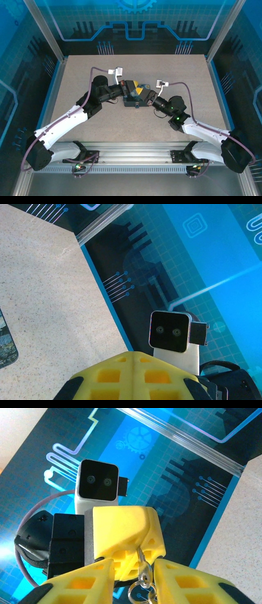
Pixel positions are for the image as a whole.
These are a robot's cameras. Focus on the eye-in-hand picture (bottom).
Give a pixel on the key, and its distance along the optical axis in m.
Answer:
[142, 568], 0.097 m

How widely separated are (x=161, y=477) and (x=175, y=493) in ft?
0.34

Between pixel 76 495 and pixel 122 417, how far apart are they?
0.76 meters

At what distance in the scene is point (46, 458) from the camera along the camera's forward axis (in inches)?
29.34

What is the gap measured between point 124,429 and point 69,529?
757 millimetres

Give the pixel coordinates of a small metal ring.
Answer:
(137,594)

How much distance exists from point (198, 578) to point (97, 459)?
762 mm

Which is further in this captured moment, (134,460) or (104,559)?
(134,460)

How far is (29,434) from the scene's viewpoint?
0.76 metres

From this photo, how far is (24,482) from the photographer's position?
72.5cm

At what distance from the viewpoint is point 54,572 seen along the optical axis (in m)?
0.13

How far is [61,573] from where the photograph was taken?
13.6 cm

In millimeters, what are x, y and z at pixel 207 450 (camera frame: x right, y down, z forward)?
(365, -276, 762)

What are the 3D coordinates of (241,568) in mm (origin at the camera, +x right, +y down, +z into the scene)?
(298, 167, 429)

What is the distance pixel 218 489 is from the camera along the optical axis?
0.77 m

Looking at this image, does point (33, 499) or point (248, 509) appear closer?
point (248, 509)

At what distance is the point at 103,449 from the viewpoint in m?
0.77

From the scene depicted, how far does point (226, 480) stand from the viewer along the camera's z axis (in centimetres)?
77.8

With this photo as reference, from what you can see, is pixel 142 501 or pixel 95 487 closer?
pixel 95 487
